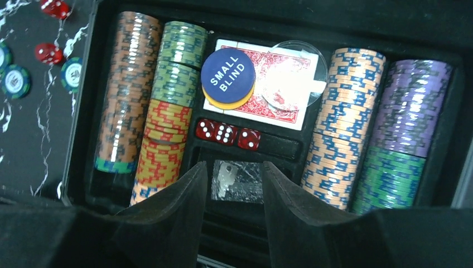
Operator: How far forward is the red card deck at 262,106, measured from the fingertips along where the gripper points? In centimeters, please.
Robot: 7.5 centimeters more.
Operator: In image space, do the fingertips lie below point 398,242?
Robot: No.
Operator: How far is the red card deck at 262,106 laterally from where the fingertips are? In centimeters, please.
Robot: Around 2.6 centimeters right.
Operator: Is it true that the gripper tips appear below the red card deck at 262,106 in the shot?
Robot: Yes.
